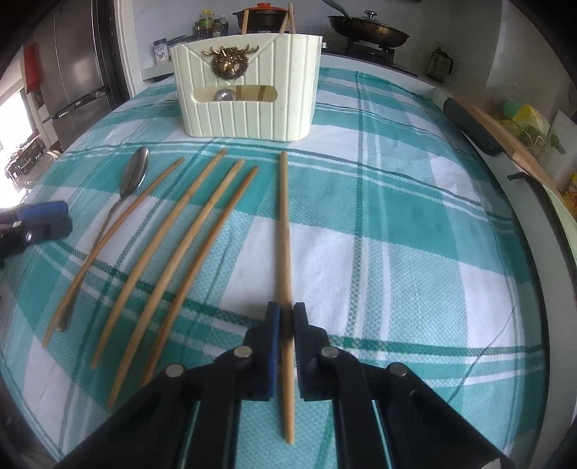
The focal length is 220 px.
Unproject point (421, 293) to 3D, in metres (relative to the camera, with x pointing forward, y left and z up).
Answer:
(0.134, -0.096, -0.031)

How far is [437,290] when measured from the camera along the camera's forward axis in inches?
5.29

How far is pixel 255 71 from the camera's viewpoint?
6.29 inches

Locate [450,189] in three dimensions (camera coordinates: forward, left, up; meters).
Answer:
(0.202, -0.196, 0.071)

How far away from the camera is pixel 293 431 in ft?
0.29

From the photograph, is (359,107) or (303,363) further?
(359,107)

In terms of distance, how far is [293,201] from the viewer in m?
0.18

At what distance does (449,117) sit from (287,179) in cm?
48.5

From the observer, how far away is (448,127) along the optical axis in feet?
1.11

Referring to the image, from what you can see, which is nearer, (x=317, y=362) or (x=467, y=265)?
(x=317, y=362)

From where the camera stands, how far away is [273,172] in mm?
196

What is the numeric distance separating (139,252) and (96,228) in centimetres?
7.6

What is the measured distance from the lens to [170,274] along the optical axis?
13.3 cm

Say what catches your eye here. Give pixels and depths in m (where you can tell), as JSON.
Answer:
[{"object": "steel fridge", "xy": [72, 72]}, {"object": "steel spoon", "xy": [135, 173], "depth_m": 0.176}, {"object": "pan", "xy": [367, 26]}, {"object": "wooden board", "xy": [505, 133]}, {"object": "cream utensil holder", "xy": [245, 108], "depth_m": 0.197}]

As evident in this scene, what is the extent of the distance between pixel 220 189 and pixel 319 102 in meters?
0.26

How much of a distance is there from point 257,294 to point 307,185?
0.349 ft

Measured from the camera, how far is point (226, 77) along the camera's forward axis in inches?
6.49
